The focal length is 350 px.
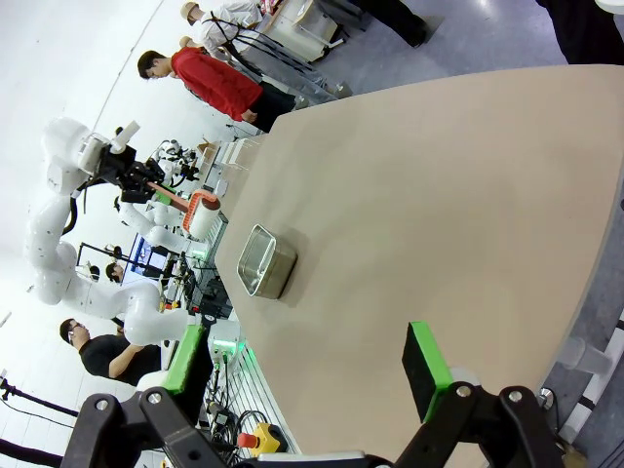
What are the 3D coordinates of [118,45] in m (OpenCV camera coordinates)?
(-2.528, -2.529, 3.617)

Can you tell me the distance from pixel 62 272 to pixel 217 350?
572mm

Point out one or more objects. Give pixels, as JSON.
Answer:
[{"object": "pan", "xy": [265, 261]}]

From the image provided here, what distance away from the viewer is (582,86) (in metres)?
0.273

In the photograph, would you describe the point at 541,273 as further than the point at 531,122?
No

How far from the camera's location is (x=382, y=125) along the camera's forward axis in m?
0.598

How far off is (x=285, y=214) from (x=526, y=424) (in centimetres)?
77.8

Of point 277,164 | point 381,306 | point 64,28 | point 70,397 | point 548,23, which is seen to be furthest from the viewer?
point 64,28

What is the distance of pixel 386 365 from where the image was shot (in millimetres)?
398

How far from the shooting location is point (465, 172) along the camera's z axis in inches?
15.60

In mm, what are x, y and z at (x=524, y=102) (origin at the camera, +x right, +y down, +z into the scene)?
(248, -161, 342)

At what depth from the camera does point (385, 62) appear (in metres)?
2.643

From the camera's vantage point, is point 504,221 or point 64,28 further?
point 64,28

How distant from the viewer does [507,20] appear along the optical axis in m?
1.532

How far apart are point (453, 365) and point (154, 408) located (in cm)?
30.9

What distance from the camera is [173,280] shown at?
9.026ft

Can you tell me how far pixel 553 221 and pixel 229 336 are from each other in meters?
1.075

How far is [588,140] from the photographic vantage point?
259 millimetres
